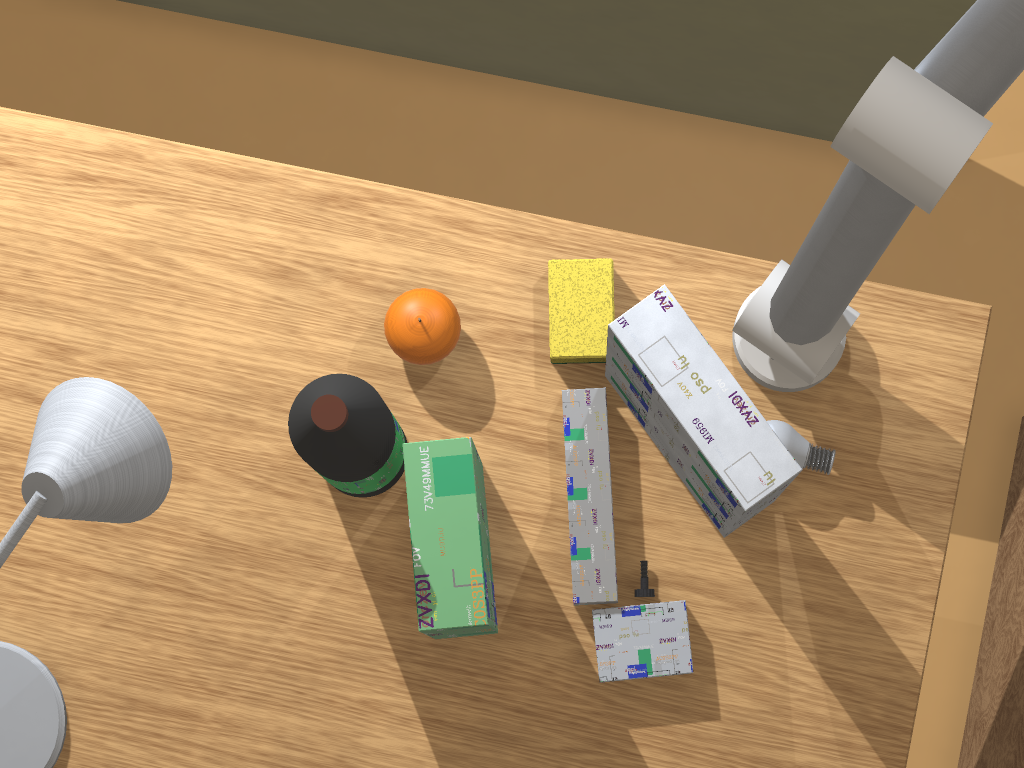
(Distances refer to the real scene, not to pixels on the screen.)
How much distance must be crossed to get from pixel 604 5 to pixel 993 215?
0.656 meters

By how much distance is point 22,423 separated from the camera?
230.6cm

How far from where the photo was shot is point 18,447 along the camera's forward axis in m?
2.303

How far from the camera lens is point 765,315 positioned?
2165mm

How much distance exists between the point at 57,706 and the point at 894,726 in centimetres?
79.5

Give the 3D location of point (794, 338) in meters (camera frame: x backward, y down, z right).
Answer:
(-2.149, -0.041, 0.257)

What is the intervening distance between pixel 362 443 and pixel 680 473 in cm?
35.9

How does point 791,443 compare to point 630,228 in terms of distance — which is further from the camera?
point 630,228

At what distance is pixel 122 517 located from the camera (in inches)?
76.89

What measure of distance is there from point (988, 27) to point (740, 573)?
672 mm

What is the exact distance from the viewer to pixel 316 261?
2.319 metres

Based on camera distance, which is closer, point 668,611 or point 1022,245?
point 668,611

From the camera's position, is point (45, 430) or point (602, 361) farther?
point (602, 361)

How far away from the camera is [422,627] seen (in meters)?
2.036

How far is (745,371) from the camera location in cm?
228.4

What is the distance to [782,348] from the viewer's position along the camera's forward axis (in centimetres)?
217.2

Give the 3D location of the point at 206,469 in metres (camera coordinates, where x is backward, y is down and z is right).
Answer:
(-2.294, 0.083, -0.296)
